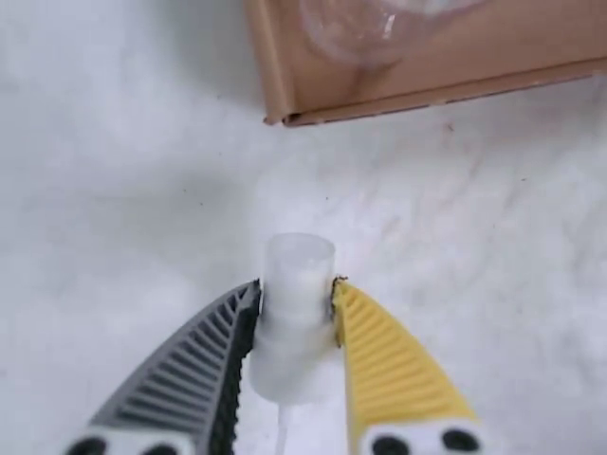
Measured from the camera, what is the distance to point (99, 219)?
0.156 metres

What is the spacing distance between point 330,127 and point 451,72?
4.5 centimetres

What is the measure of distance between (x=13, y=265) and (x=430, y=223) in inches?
6.12

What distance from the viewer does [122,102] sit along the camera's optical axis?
149 millimetres

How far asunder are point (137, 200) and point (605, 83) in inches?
6.80

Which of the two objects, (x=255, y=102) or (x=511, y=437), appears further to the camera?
(x=511, y=437)

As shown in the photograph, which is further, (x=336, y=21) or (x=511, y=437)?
(x=511, y=437)

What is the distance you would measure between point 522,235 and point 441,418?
10.5 cm

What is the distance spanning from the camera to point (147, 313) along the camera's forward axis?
0.538ft

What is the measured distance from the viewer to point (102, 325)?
16.5cm

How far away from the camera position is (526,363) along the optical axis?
173 mm

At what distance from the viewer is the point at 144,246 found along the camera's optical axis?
6.26 inches

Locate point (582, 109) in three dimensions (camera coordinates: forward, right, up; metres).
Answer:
(0.154, 0.100, 0.043)

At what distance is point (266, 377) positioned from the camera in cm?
12.1

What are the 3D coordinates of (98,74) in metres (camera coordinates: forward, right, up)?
(0.147, -0.070, 0.053)

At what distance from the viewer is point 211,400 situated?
0.086 meters

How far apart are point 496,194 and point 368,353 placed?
0.300 ft

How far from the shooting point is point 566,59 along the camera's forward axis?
5.83 inches

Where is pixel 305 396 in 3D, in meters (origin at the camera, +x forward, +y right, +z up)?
(0.122, 0.000, -0.047)

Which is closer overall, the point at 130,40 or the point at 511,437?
the point at 130,40

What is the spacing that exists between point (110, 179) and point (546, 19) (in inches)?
6.35
